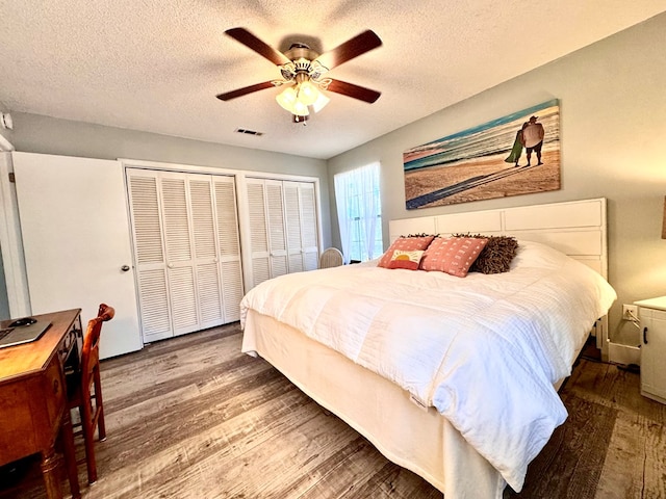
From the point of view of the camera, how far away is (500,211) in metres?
2.53

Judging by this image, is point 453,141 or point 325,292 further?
point 453,141

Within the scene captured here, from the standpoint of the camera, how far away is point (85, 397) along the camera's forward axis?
4.11 feet

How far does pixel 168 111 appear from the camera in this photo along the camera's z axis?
2.59 m

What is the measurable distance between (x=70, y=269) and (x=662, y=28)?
4.85 meters

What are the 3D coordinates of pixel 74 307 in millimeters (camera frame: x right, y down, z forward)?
(-2402, 537, 2508)

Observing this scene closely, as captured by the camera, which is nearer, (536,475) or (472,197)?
(536,475)

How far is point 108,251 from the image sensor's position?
2.68 m

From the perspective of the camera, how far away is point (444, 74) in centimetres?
220

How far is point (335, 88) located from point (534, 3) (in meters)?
1.21

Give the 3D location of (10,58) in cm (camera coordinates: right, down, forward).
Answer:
(-208, -123, 174)

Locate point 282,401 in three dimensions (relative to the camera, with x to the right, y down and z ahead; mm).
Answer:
(-347, 1048, 1856)

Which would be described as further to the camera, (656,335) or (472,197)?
(472,197)

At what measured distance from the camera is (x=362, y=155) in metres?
3.87

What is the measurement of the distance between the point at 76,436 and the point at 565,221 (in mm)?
3710

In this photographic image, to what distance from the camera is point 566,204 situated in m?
2.16

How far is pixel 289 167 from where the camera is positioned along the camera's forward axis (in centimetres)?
409

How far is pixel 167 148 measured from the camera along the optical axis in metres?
3.14

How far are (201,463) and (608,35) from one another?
12.1 feet

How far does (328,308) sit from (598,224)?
213 centimetres

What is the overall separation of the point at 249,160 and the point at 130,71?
180 cm

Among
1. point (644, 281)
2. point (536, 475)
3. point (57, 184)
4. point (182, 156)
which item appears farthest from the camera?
point (182, 156)

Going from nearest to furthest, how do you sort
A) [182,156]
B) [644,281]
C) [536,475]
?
[536,475] → [644,281] → [182,156]
